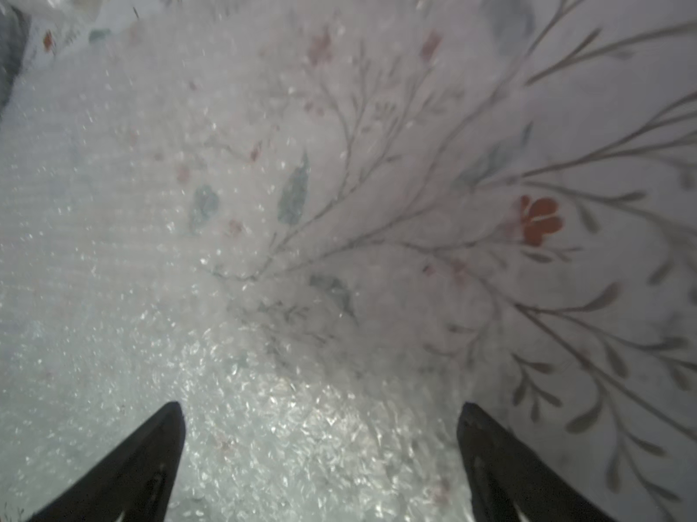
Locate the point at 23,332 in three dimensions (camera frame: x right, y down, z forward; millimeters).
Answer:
(-291, 60, 236)

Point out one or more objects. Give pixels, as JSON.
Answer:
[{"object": "clear bubble wrap sheet", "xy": [132, 294]}]

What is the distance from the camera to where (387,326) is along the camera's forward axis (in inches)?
4.60

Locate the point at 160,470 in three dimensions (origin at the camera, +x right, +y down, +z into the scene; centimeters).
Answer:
(-5.4, 5.6, 8.0)

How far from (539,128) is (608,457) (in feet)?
0.309

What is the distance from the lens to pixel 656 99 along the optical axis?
8.9cm

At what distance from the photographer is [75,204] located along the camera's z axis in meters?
0.203

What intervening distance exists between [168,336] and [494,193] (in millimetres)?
178

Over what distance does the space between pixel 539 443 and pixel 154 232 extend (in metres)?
0.204

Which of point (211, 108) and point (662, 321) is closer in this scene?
point (662, 321)

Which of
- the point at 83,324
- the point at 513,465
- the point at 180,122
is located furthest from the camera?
the point at 83,324

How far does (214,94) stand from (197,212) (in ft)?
0.197

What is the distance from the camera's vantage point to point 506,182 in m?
0.102

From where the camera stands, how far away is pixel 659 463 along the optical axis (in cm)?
8.9

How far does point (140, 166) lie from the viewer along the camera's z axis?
17.4 centimetres

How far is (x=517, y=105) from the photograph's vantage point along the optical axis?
10.1 cm

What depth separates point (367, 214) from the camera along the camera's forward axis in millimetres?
119

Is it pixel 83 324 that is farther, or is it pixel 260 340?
pixel 83 324
